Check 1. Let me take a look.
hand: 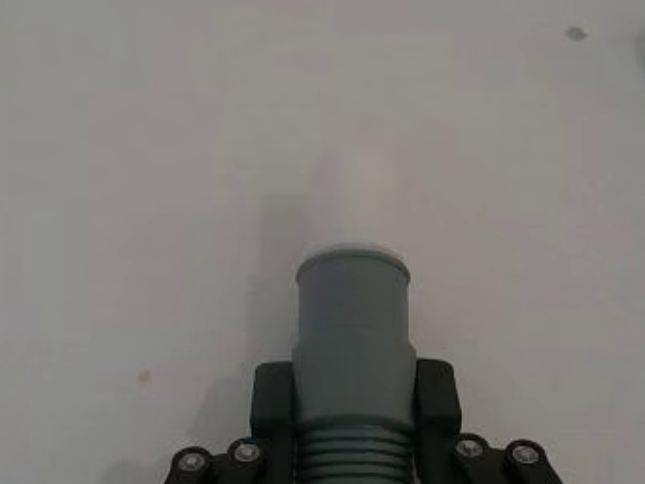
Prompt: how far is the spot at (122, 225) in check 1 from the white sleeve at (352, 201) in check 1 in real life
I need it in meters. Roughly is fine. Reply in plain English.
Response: Close to 0.06 m.

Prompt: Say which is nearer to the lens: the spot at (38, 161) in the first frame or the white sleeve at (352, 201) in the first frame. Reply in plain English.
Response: Closer: the white sleeve at (352, 201) in the first frame

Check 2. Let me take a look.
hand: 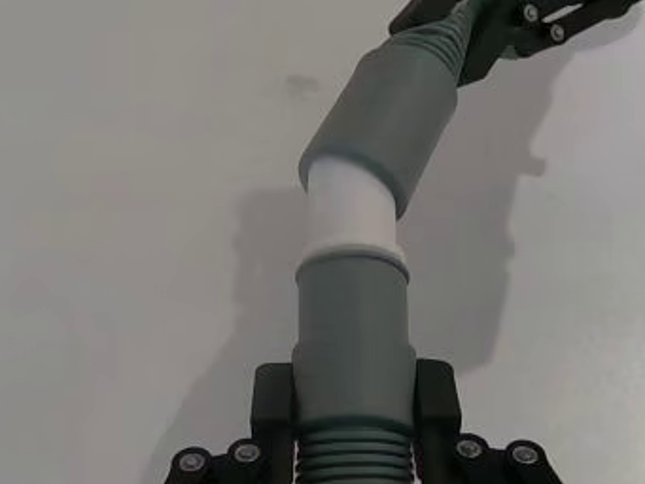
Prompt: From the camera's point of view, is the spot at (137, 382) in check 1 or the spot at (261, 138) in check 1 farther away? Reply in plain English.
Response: The spot at (261, 138) in check 1 is farther.

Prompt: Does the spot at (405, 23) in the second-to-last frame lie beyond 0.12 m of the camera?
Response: yes

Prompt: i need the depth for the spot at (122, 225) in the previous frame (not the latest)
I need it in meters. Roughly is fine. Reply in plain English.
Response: That's 0.19 m.

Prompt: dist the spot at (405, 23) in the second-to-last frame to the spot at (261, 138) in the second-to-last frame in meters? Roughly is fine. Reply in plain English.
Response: It comes to 0.06 m.

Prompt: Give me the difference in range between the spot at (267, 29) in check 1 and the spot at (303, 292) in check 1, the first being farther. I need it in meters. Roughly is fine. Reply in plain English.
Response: Just about 0.07 m.

